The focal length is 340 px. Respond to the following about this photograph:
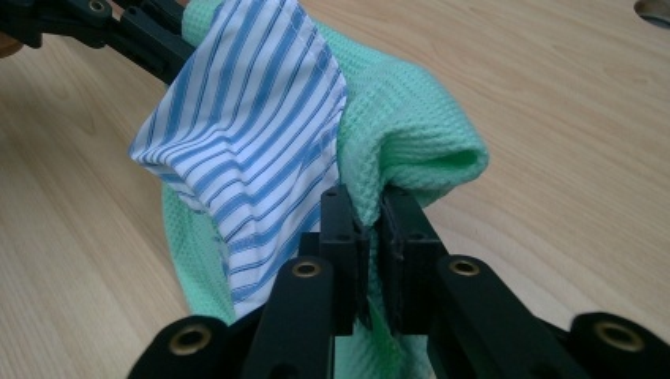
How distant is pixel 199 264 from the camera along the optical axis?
0.17 m

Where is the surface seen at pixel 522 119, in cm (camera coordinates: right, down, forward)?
(12.5, -4.6, 22.7)

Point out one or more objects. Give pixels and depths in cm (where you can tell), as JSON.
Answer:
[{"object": "green cloth", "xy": [411, 135], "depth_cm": 9.0}, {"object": "striped cloth", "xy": [244, 135]}]

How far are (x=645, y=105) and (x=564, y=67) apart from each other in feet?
0.18

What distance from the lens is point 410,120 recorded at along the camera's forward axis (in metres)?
0.09

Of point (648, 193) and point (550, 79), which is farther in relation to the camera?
point (550, 79)

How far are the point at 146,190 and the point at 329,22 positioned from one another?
198 mm

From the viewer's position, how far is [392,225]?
0.269 ft

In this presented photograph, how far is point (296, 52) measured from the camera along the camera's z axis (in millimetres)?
113

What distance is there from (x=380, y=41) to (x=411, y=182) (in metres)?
0.21

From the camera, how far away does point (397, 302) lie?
0.08 meters

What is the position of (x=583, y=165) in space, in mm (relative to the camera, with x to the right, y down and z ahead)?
(151, -15, 206)

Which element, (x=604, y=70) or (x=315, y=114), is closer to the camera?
(x=315, y=114)

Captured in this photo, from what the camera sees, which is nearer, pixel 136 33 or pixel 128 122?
pixel 136 33

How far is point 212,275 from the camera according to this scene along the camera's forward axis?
0.545 ft

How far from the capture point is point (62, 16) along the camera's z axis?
0.427ft

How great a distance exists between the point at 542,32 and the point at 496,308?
0.30 metres

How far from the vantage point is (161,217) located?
196 millimetres
